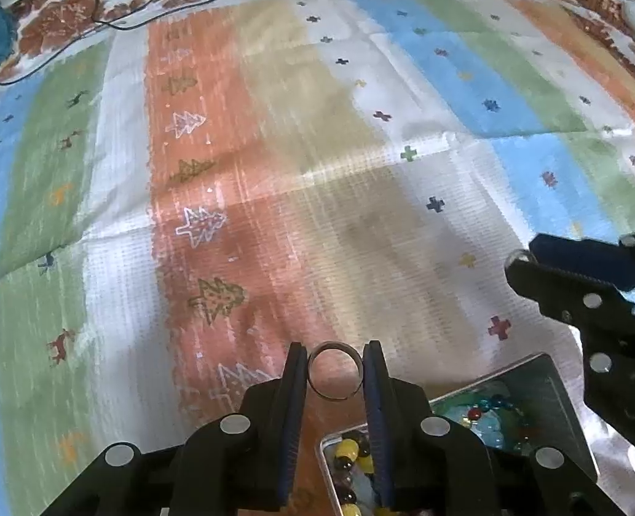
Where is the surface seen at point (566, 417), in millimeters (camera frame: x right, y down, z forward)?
(139, 90, 164)

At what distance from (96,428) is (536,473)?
262 mm

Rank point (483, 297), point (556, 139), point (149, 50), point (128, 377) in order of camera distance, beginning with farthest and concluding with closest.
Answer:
point (149, 50), point (556, 139), point (483, 297), point (128, 377)

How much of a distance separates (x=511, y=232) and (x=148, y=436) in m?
0.320

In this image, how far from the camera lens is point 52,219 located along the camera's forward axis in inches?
11.61

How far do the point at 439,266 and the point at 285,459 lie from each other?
23.3 cm

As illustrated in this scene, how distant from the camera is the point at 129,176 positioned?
0.320m

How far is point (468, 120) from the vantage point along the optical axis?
35.8 centimetres

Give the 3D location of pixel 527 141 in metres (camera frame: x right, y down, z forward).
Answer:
(0.223, -0.126, 0.346)

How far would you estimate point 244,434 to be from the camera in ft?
0.249

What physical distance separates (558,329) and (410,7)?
519 mm

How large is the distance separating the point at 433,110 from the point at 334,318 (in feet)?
0.810

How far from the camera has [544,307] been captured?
12.6 cm

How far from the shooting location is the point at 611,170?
0.341 meters

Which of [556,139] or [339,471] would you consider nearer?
[339,471]

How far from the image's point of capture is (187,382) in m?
0.230

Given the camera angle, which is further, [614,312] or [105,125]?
[105,125]

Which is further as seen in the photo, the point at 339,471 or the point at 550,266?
the point at 339,471

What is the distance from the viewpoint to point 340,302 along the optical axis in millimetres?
268

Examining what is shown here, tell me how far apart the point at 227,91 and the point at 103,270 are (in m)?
0.231

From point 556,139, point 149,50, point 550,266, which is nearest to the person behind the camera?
point 550,266

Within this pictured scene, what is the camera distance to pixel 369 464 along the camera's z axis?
8.23 inches

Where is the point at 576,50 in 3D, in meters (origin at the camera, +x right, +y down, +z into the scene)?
(0.461, -0.377, 0.484)
